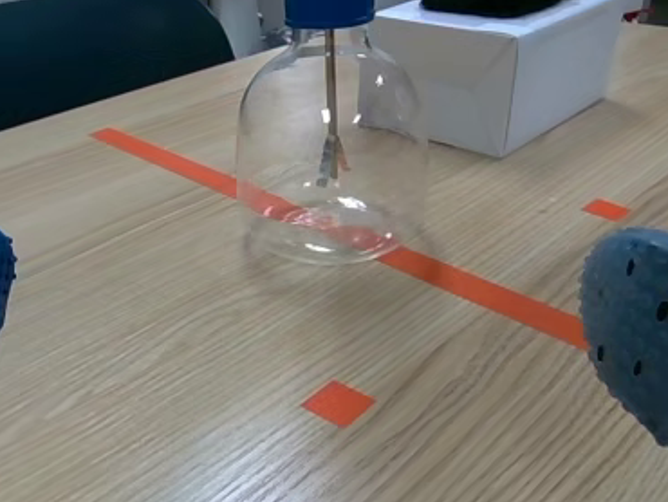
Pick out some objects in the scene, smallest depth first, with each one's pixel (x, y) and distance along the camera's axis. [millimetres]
- orange tape: [342, 405], 270 mm
- orange tape: [562, 325], 300 mm
- orange tape: [602, 208], 382 mm

